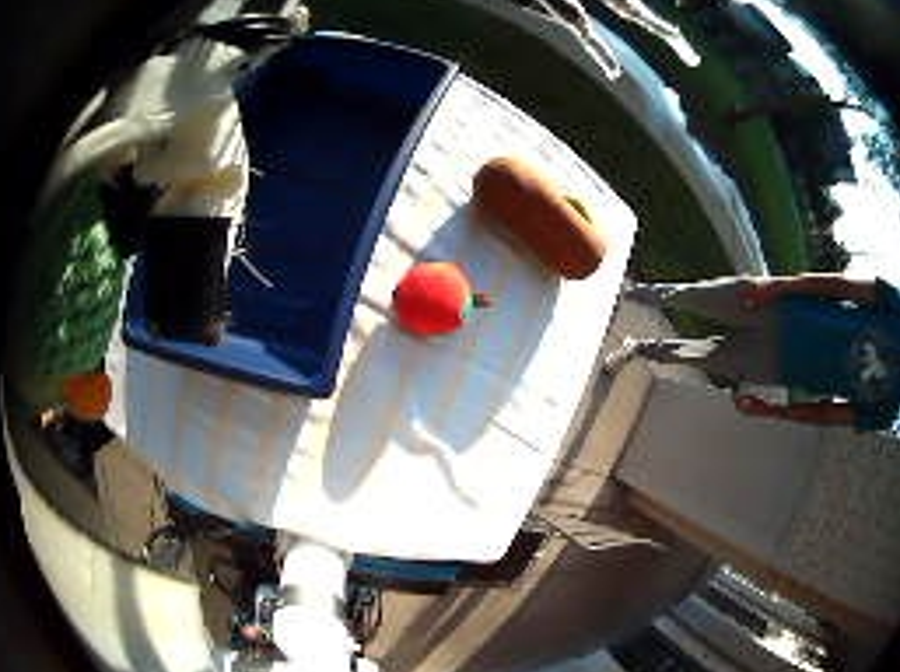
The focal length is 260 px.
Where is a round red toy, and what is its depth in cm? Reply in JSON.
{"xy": [432, 295], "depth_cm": 24.9}
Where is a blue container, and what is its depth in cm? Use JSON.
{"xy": [327, 190], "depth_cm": 24.1}
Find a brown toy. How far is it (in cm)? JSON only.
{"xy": [516, 194], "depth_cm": 26.1}
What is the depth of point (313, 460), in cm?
28.0
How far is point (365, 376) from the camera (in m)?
0.29
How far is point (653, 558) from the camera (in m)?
2.10
